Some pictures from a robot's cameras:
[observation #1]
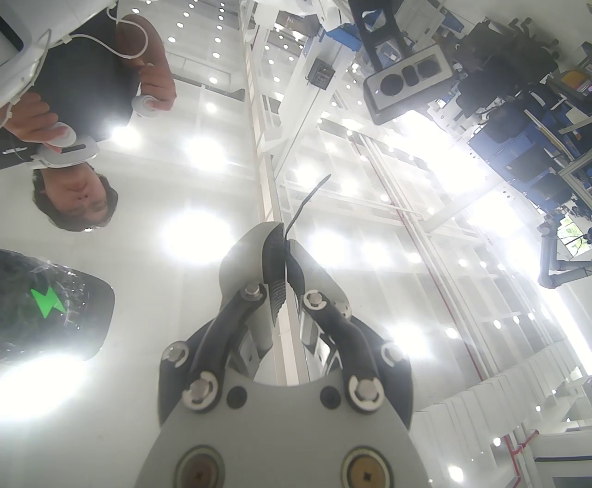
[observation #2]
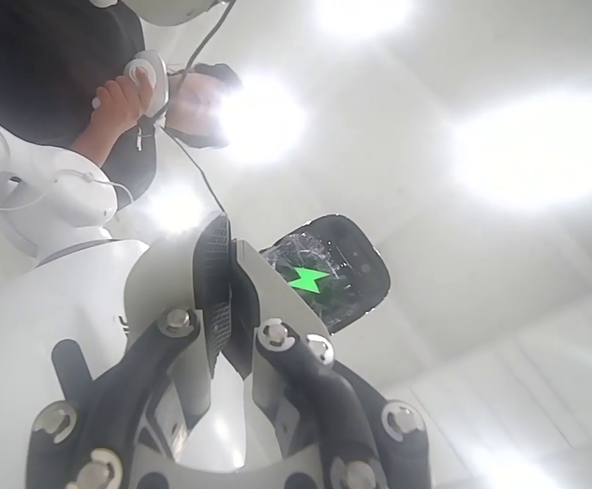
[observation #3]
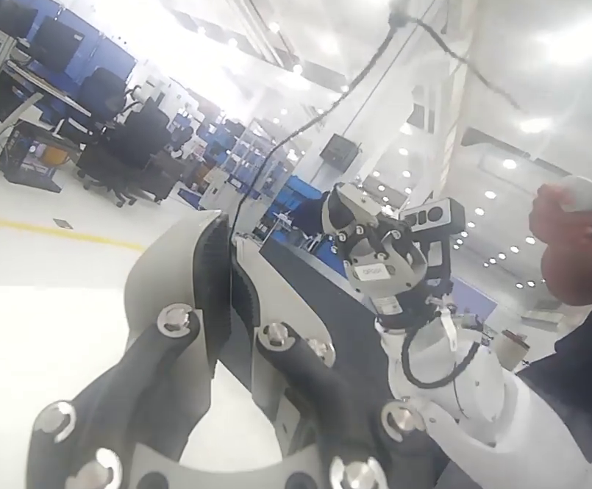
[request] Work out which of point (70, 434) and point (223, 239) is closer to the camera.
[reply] point (70, 434)
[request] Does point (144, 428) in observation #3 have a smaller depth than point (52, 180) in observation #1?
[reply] yes
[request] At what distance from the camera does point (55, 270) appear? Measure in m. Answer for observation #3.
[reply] 1.73 m
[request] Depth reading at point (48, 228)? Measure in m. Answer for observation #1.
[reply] 2.61 m
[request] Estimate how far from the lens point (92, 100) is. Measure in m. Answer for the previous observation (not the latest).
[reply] 0.69 m
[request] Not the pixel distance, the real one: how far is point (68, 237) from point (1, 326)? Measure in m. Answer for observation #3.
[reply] 2.08 m
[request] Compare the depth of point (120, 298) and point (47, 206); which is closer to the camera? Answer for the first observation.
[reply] point (47, 206)
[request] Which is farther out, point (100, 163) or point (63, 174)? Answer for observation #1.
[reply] point (100, 163)
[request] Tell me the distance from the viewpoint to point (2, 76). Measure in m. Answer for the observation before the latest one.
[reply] 0.60 m
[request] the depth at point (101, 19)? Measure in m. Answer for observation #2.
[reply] 0.69 m
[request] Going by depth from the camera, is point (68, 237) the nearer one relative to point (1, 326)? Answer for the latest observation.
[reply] no
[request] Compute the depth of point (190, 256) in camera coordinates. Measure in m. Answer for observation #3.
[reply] 0.11 m
